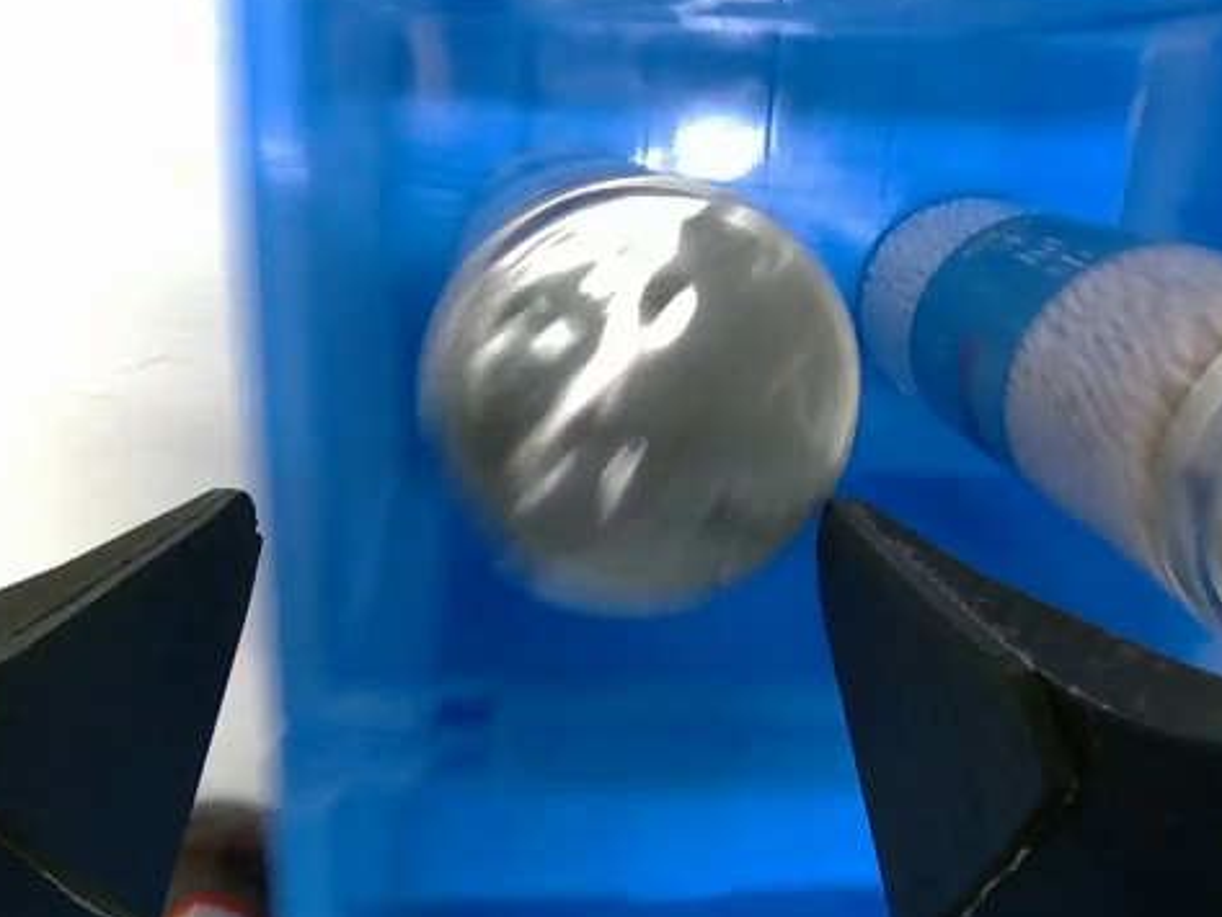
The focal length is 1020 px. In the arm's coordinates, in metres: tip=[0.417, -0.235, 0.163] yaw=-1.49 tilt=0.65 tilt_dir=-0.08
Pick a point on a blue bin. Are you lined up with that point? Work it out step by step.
Blue bin: pixel (577, 874)
Going straight down, the gripper lands at: (530, 519)
Error right in the picture ≈ 0.025 m
Error up in the picture ≈ -0.187 m
Picture right, in the arm's axes = (cos(yaw), sin(yaw)) = (cos(-1.49), sin(-1.49)) = (0.081, -0.997)
Picture up, in the arm's axes = (-sin(yaw), cos(yaw)) = (0.997, 0.081)
Move = error right × picture right + error up × picture up = 0.025 × (0.081, -0.997) + (-0.187) × (0.997, 0.081) = (-0.184, -0.040) m
New position = tip + move = (0.417, -0.235) + (-0.184, -0.040) = (0.233, -0.275) m
Distance to move = √((-0.184)² + (-0.040)²) = 0.188 m
Lined up (within 0.02 m)? 0.188 ≥ 0.02, so no
